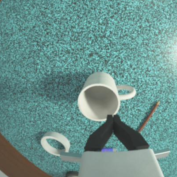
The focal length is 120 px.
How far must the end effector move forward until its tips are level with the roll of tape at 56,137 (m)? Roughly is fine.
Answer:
Still 0.11 meters.
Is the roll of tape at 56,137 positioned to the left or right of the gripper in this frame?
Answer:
Should be left.
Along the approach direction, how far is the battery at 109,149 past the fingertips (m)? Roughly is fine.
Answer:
0.12 meters forward.
